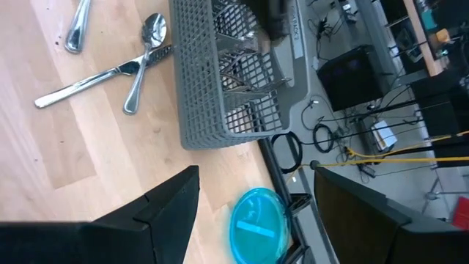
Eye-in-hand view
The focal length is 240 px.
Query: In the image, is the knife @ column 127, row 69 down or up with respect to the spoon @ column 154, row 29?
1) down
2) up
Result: 1
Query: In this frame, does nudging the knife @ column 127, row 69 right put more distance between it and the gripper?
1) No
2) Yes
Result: 1
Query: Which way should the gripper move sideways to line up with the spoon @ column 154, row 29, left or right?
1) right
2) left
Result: 2
